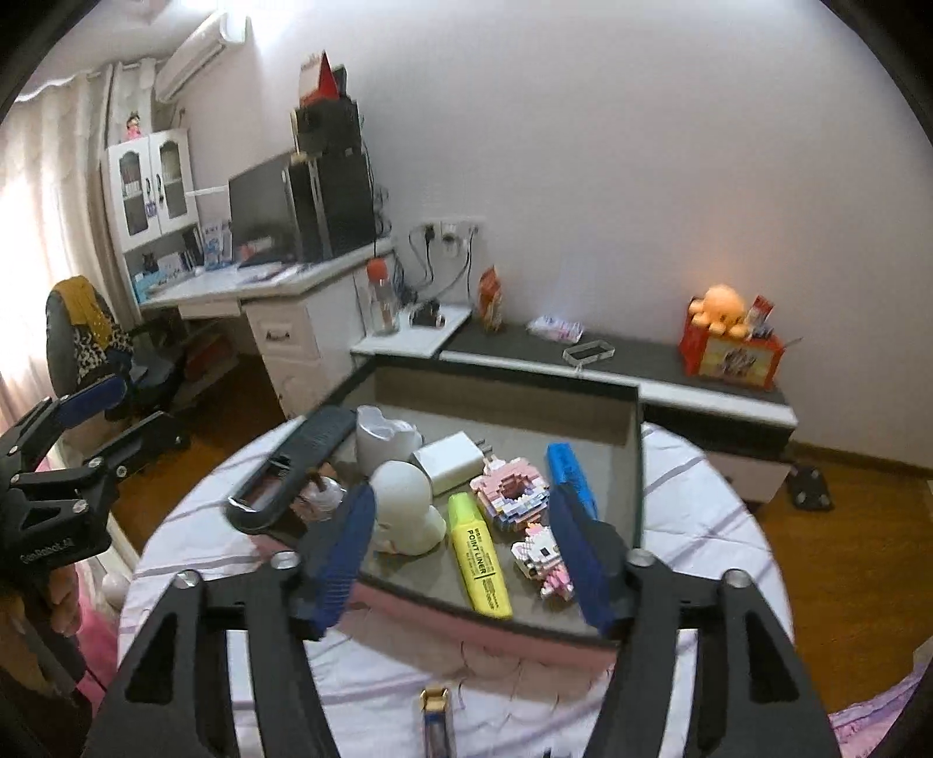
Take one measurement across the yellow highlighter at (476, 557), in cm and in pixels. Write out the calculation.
Physical span ≈ 2.7 cm
Endpoints: (457, 564), (496, 551)
Span in the image = sqrt((496 - 457)^2 + (564 - 551)^2) = 41 px
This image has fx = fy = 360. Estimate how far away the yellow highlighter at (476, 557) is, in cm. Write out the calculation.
Depth = focal length * physical span / span in the image = 360 * 2.7 / 41 = 23.7 cm
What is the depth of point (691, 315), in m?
0.943
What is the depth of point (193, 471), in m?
1.329
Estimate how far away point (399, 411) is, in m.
0.390
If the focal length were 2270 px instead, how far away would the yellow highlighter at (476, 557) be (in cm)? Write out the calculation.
Depth = focal length * physical span / span in the image = 2270 * 2.7 / 41 = 149.5 cm
